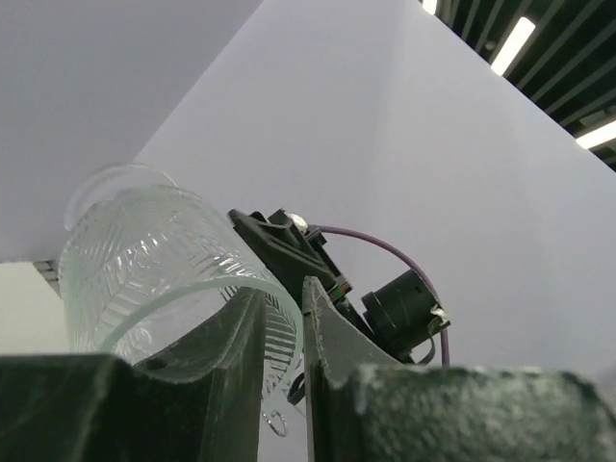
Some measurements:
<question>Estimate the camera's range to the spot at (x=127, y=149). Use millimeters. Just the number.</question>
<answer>876</answer>
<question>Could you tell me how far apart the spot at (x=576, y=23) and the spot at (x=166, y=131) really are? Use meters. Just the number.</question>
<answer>2.602</answer>
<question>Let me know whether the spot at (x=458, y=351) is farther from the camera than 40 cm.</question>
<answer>yes</answer>
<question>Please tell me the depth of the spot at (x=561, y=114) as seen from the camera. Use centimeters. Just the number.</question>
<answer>320.8</answer>
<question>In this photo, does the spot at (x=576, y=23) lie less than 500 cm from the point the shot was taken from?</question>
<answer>yes</answer>
